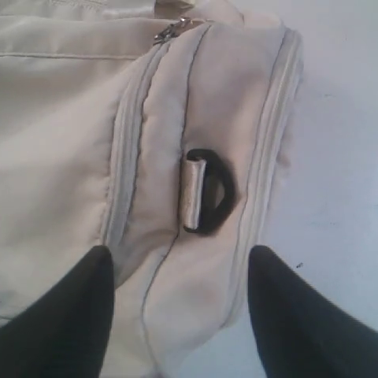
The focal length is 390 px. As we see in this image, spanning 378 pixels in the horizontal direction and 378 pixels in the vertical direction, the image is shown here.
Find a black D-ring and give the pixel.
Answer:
(211, 191)

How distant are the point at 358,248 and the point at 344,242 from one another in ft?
0.042

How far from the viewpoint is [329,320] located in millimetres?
80

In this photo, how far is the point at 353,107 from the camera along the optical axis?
16.64 inches

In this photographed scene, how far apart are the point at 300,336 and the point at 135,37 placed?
12.11 inches

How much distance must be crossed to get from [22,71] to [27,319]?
0.293 m

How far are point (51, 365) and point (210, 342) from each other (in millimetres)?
293

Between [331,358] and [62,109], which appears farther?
[62,109]

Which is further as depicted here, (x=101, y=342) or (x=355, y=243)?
(x=355, y=243)

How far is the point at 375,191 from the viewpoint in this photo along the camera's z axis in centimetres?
39.5

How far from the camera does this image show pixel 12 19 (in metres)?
0.339

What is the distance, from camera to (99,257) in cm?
10.9

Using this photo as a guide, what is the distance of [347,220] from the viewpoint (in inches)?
15.15

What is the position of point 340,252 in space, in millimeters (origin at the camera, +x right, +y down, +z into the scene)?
(142, 60, 375)

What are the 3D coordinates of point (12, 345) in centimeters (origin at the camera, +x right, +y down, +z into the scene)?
(-3.1, 2.7, 6.9)

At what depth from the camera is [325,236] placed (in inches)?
14.91

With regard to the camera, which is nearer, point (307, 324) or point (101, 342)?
point (307, 324)

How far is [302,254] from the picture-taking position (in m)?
0.372
